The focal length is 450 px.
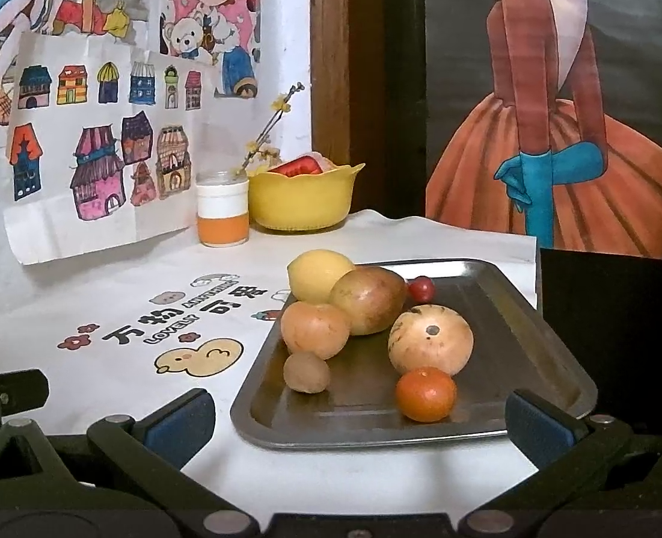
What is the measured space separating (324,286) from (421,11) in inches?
32.89

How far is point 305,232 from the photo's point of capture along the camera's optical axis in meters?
0.740

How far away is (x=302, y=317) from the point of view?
1.018ft

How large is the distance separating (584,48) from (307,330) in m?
0.924

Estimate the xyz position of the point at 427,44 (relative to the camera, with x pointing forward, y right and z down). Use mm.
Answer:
(924, 213, -518)

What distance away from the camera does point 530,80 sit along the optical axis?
86.5 cm

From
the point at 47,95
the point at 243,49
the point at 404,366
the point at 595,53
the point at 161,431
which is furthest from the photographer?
the point at 595,53

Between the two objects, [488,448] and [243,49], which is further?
[243,49]

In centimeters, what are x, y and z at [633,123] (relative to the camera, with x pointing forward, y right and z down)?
(79.8, 66.6, -33.5)

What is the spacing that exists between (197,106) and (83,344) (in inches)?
17.36

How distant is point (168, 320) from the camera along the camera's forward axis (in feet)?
1.299

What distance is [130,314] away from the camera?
0.410 m

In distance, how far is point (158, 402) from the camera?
0.263m

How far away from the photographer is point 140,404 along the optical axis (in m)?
0.260

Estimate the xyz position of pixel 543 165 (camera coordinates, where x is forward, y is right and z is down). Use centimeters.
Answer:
(90.8, 47.1, -23.5)

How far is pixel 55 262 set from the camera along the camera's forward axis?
1.485 feet

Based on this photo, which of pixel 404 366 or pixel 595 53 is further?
pixel 595 53

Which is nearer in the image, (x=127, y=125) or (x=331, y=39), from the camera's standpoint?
(x=127, y=125)

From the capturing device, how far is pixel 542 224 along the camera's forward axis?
3.097 ft

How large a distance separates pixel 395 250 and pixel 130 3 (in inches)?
20.08

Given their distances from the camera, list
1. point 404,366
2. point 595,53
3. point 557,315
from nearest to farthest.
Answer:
point 404,366 < point 595,53 < point 557,315

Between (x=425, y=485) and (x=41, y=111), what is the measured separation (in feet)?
1.674

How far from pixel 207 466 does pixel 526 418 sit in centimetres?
16.4
